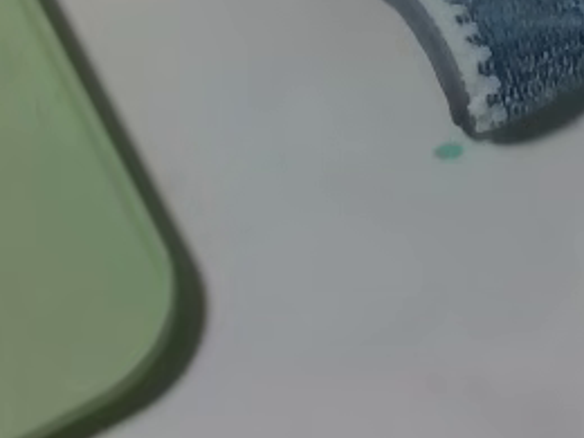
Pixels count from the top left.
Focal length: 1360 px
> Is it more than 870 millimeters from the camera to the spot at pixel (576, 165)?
no
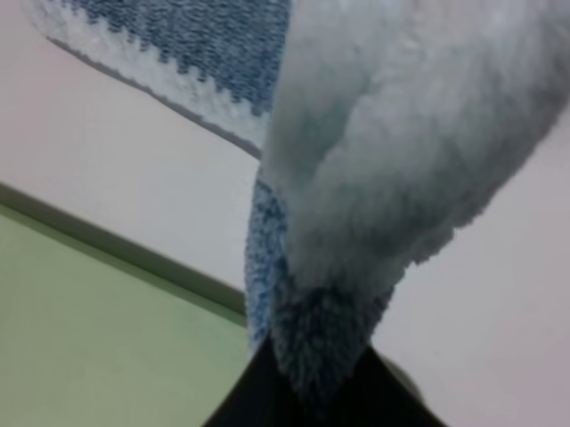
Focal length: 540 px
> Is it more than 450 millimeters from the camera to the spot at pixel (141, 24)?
no
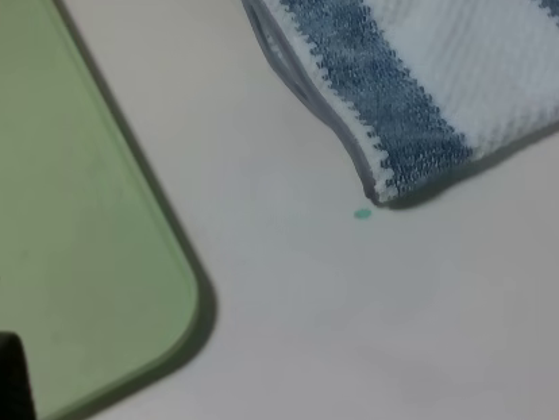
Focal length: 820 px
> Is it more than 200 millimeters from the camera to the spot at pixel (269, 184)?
yes
